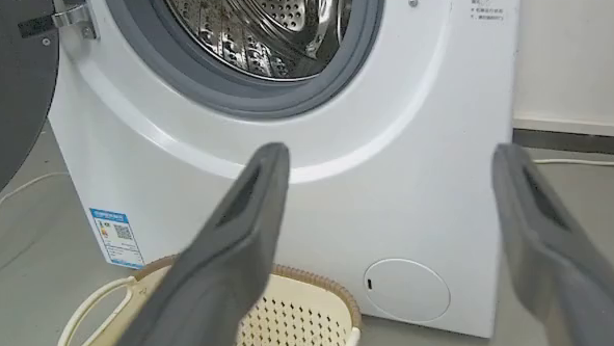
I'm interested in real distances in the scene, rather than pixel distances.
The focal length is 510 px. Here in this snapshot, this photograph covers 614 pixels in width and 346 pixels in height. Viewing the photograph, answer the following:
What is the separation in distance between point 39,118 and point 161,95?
135 mm

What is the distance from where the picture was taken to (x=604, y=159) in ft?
3.199

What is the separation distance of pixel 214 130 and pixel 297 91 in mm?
135

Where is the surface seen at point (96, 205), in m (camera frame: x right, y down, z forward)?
(-0.306, 0.044, 0.800)

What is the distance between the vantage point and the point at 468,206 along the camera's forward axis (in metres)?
0.543

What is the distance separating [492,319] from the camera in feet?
2.065

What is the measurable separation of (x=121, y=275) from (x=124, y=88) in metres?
0.363

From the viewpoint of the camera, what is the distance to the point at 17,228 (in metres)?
1.061

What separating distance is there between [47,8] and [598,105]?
3.064 ft

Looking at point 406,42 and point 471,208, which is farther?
point 471,208

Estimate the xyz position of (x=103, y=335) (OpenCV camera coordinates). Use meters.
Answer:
(-0.226, 0.180, 0.621)

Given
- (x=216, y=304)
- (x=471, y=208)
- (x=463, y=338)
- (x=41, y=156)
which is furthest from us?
(x=41, y=156)

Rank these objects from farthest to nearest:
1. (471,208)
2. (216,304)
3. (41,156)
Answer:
(41,156) > (471,208) > (216,304)

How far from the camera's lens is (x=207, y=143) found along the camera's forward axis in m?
0.666

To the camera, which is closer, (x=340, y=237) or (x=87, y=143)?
(x=340, y=237)

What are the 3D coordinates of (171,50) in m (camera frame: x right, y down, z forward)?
(-0.165, -0.152, 0.644)

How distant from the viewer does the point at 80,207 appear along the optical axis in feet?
3.572

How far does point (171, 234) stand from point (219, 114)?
0.220 m

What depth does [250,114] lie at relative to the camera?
0.621m

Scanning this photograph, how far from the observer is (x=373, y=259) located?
0.641 metres

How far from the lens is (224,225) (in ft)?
0.307

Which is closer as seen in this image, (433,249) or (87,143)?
(433,249)

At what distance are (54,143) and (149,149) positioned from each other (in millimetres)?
766
